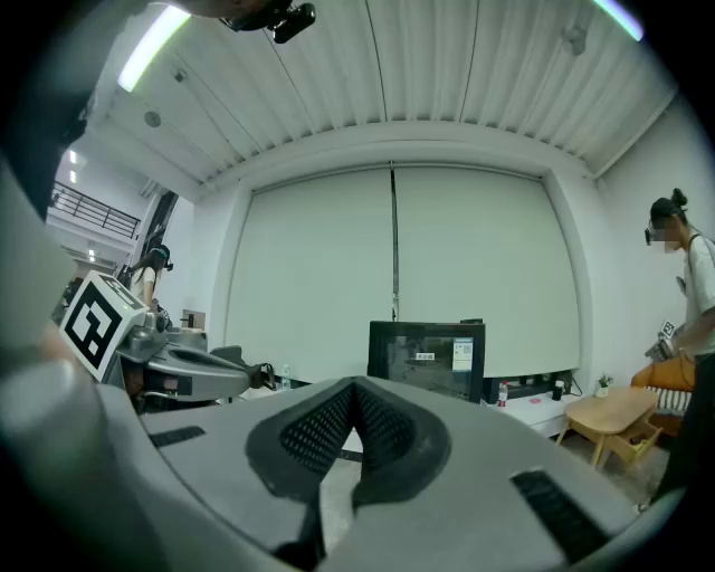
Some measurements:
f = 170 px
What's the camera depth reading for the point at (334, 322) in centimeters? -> 127 centimeters
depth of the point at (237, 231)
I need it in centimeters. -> 158 centimeters
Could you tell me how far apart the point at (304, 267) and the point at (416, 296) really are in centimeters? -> 94 centimeters
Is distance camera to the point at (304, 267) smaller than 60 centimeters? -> no
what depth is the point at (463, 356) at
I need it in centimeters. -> 45 centimeters
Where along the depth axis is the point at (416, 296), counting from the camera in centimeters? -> 121 centimeters
